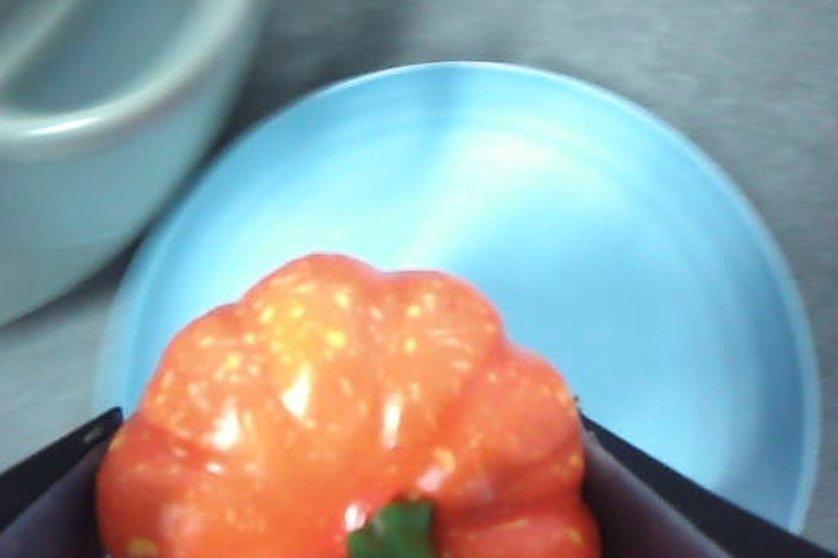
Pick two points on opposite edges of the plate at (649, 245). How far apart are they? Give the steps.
Physical size ≈ 18.9 cm
Opposite edges: (173, 213), (804, 322)
Size in pixels = sqrt((804 - 173)^2 + (322 - 213)^2) = 640 px
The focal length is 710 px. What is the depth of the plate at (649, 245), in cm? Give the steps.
Depth = focal length * physical size / size in pixels = 710 * 18.9 / 640 = 21.0 cm
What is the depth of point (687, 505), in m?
0.096
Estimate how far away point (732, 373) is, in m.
0.218
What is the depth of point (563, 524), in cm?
10.0
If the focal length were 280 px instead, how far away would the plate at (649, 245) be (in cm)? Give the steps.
Depth = focal length * physical size / size in pixels = 280 * 18.9 / 640 = 8.3 cm
